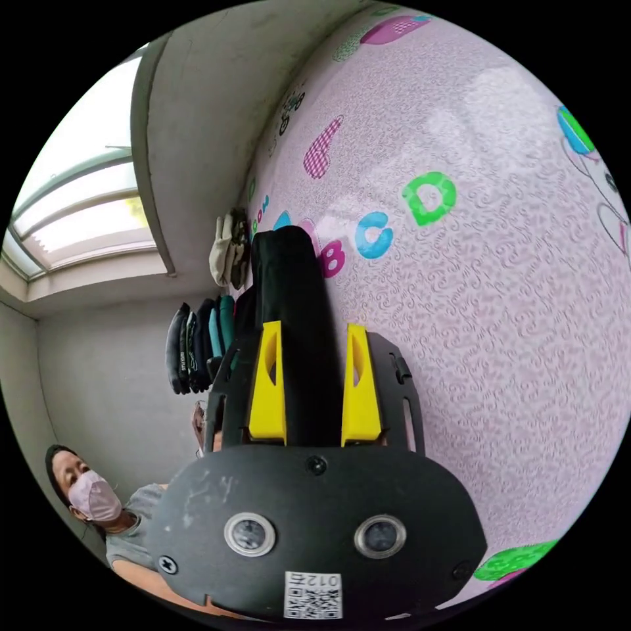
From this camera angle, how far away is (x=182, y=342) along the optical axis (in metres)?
0.67

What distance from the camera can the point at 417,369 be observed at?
129mm

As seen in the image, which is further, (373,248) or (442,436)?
(373,248)

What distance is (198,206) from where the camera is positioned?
2.133 ft

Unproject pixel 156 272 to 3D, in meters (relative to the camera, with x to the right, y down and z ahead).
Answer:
(-1.219, -0.363, 1.062)

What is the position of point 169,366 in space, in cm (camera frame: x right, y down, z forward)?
(-60.2, 19.0, 60.0)

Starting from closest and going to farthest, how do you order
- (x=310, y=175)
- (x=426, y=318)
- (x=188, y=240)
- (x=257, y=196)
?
(x=426, y=318) → (x=310, y=175) → (x=257, y=196) → (x=188, y=240)

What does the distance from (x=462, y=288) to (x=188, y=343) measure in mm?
888

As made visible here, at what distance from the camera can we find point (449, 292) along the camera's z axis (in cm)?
10.4

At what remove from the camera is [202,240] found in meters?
0.91

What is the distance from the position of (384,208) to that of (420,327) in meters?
0.10

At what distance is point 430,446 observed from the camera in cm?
11.4

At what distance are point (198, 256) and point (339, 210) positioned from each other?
4.012 ft

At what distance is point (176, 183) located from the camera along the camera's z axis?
0.48m

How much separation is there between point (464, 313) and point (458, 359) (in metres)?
0.03

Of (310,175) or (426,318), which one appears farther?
(310,175)

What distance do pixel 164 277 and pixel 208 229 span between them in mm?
671

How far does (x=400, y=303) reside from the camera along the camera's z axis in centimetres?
13.9

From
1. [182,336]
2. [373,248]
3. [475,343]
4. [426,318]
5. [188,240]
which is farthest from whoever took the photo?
[188,240]

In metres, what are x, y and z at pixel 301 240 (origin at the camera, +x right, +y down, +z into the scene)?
(-0.018, -0.094, 0.207)

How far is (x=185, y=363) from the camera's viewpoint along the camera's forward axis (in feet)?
2.09

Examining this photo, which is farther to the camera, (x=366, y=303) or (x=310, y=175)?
(x=310, y=175)

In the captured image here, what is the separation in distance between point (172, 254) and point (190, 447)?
71.42 inches
